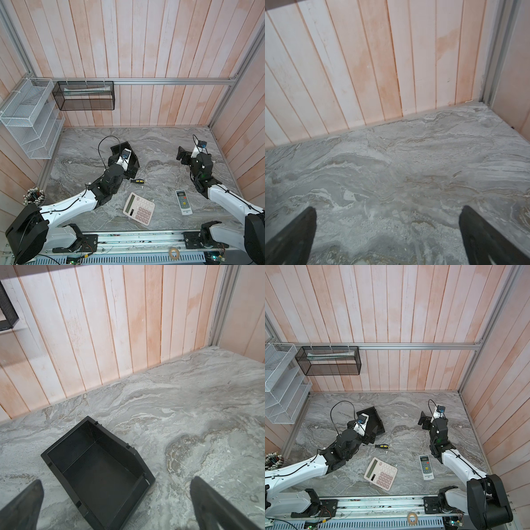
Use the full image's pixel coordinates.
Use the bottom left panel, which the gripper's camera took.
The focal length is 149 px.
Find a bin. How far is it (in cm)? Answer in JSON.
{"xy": [97, 471], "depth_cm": 32.0}
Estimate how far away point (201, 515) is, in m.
0.085
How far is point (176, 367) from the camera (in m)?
0.567
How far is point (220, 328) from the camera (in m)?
0.617
